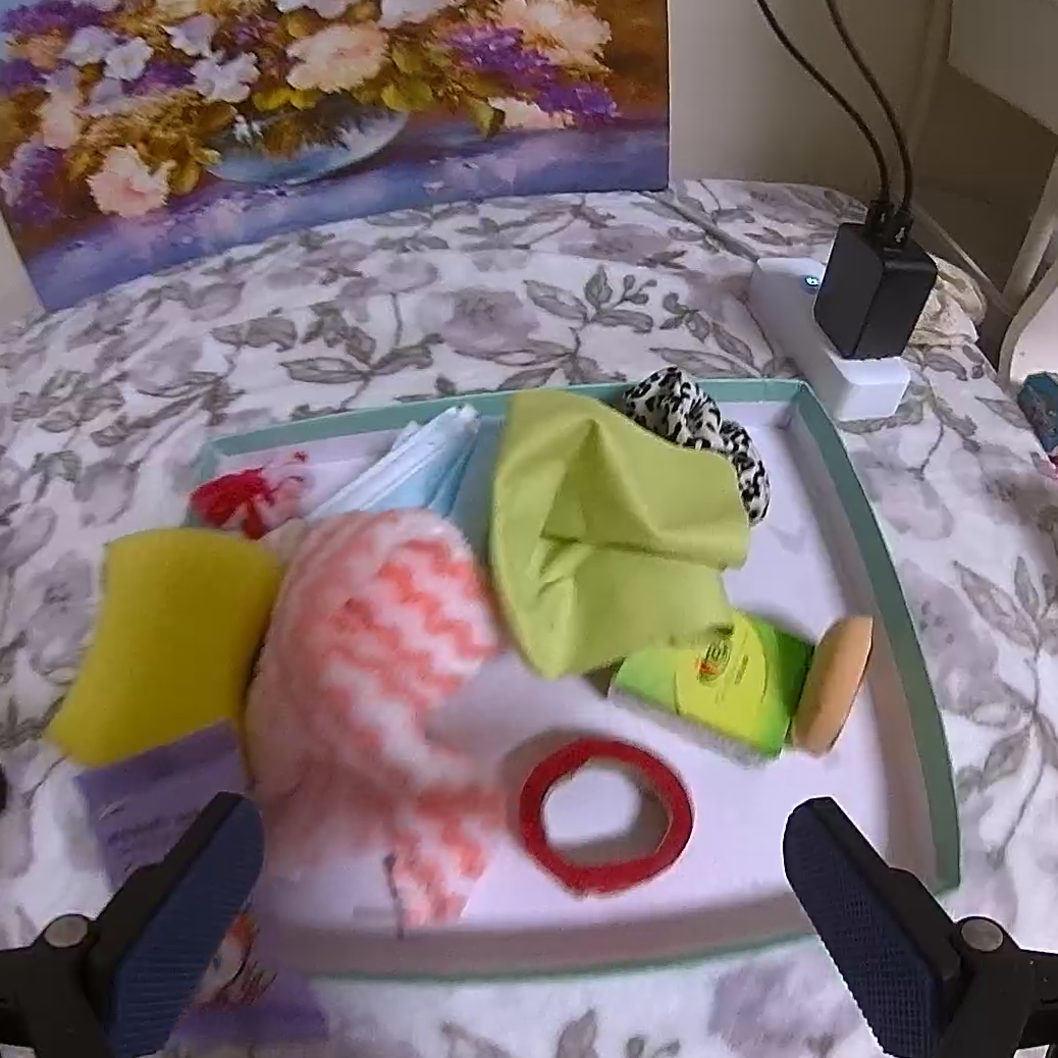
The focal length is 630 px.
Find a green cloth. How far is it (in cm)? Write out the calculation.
Pixel: (617, 529)
Endpoints: (491, 529), (747, 548)
Apparent size = sqrt((747 - 491)**2 + (548 - 529)**2) = 257 px
Actual size ~ 8.1 cm
Distance from the camera = focal length * actual size / apparent size = 630 * 8.1 / 257 = 19.9 cm
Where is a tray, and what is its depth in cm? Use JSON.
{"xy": [821, 562], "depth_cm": 25.3}
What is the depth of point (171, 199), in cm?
38.3
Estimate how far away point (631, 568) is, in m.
0.20
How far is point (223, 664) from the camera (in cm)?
20.0
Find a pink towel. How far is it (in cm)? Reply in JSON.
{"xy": [384, 617], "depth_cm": 19.0}
